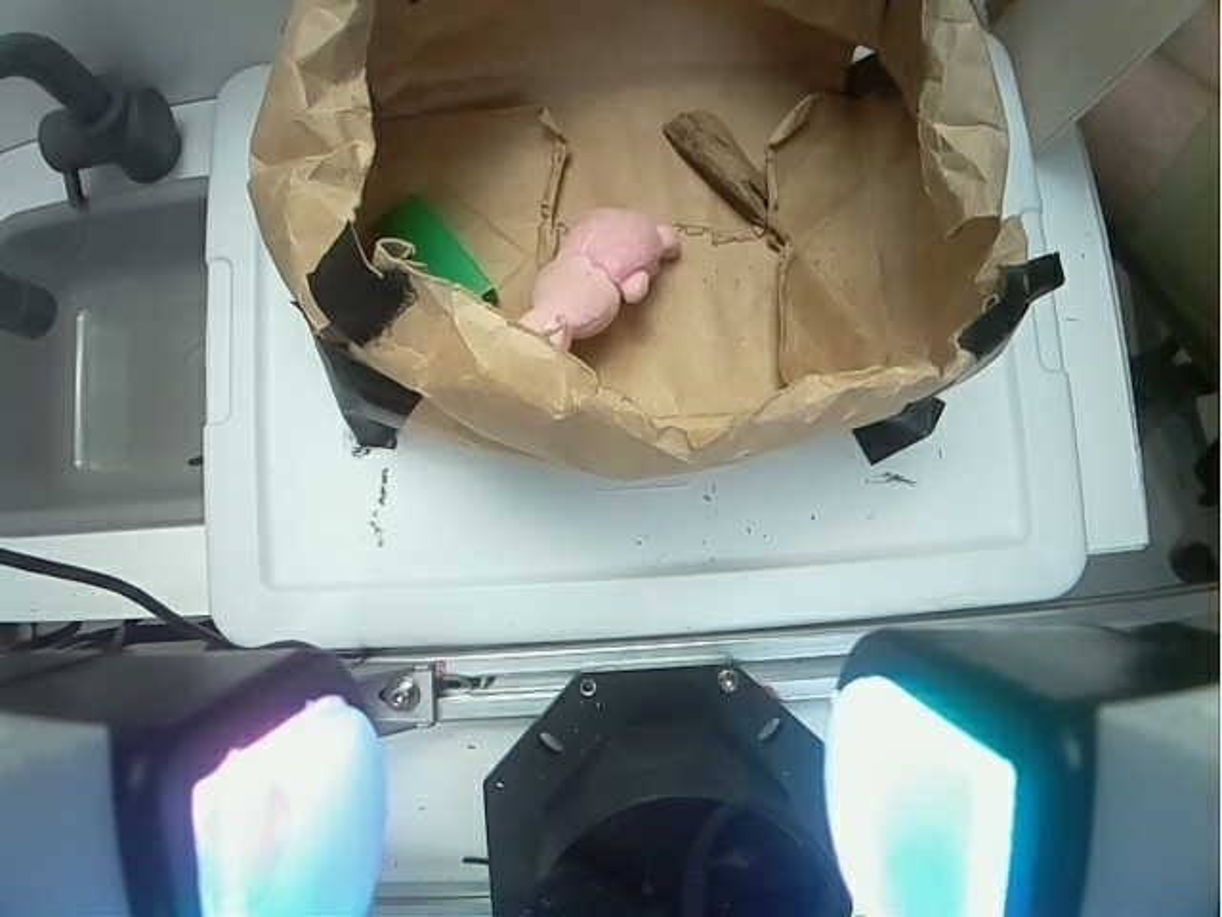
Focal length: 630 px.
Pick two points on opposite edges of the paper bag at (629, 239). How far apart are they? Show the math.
Real size ≈ 23.3 cm
Endpoints: (266, 239), (1024, 239)
Size in pixels = 1024 - 266 = 758 px
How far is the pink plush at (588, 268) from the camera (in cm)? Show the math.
Real size ≈ 3.9 cm
Endpoints: (559, 245), (631, 303)
Size in pixels = √((631 - 559)² + (303 - 245)²) = 92 px
Depth = focal length × real size / size in pixels = 630 × 3.9 / 92 = 26.7 cm
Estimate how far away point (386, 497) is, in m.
0.292
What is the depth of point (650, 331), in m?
0.292
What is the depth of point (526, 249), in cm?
29.6
